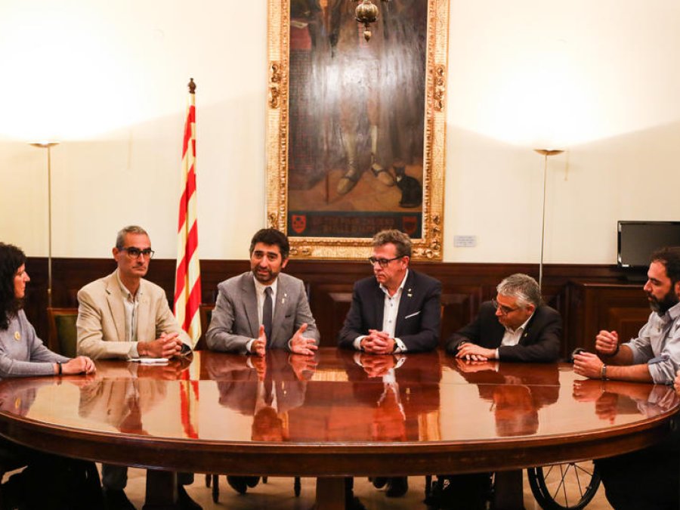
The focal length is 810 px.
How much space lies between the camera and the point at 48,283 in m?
6.20

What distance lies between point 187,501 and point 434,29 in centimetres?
390

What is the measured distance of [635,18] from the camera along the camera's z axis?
6.13m

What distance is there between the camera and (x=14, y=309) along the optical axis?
3.47m

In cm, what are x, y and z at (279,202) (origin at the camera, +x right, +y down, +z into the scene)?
(-45, -40, 617)

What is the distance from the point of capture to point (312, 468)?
7.65ft

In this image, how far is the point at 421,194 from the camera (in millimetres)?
6180

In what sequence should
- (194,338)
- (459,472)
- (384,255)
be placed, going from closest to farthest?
(459,472) → (384,255) → (194,338)

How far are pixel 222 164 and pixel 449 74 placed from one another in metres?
1.86

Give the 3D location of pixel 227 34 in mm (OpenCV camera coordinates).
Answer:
(-853, -1669, 6171)

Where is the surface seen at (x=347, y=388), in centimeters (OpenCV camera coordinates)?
(3, 51, 309)

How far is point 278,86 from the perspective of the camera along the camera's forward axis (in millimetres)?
6133

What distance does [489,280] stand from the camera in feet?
20.3

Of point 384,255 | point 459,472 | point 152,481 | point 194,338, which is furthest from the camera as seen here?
point 194,338

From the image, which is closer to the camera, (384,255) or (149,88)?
(384,255)

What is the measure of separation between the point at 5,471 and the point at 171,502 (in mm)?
791

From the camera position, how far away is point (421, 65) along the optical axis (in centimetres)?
612

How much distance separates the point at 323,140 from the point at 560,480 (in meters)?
3.00

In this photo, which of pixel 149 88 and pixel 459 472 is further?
pixel 149 88

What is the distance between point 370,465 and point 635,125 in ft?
15.4

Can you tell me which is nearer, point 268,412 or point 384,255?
point 268,412

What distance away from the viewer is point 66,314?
14.0 feet

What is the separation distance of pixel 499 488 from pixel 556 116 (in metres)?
3.82
